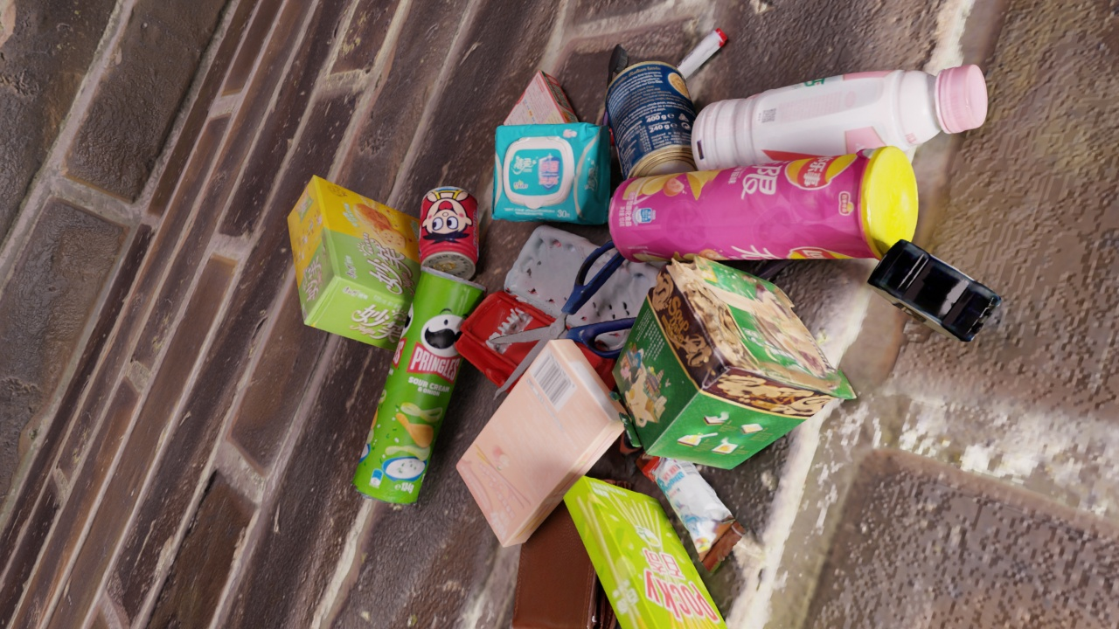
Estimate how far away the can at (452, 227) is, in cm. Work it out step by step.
Opposite edges: (453, 186), (448, 274)
Actual size across the line of sight ≈ 9.9 cm
Size in pixels = sqrt((453 - 448)^2 + (274 - 186)^2) = 88 px
Focal length ≈ 800 px
Distance = focal length * actual size / size in pixels = 800 * 9.9 / 88 = 90.0 cm
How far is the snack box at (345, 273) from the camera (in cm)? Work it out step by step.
Opposite edges: (355, 192), (355, 341)
Actual size across the line of sight ≈ 16.9 cm
Size in pixels = 341 - 192 = 149 px
Distance = focal length * actual size / size in pixels = 800 * 16.9 / 149 = 90.7 cm
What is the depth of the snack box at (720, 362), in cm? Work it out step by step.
Opposite edges: (626, 435), (809, 330)
Actual size across the line of sight ≈ 14.3 cm
Size in pixels = sqrt((809 - 626)^2 + (435 - 330)^2) = 211 px
Distance = focal length * actual size / size in pixels = 800 * 14.3 / 211 = 54.2 cm
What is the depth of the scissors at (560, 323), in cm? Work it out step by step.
Opposite edges: (612, 242), (495, 397)
Actual size across the line of sight ≈ 16.0 cm
Size in pixels = sqrt((612 - 495)^2 + (397 - 242)^2) = 194 px
Distance = focal length * actual size / size in pixels = 800 * 16.0 / 194 = 66.0 cm
